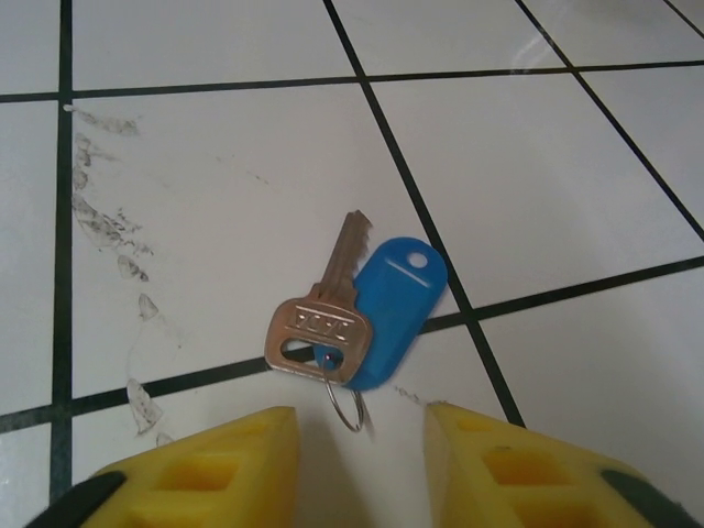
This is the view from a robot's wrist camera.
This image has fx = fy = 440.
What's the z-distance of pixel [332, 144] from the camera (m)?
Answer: 0.144 meters
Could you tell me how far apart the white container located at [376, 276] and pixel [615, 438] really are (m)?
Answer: I don't see the white container anywhere in the frame.
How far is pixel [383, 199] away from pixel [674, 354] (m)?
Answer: 0.097 meters
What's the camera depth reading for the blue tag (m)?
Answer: 0.115 meters
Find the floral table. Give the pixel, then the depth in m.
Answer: I can't find the floral table in this picture.
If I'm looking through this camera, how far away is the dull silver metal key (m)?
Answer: 0.110 meters
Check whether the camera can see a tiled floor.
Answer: Yes
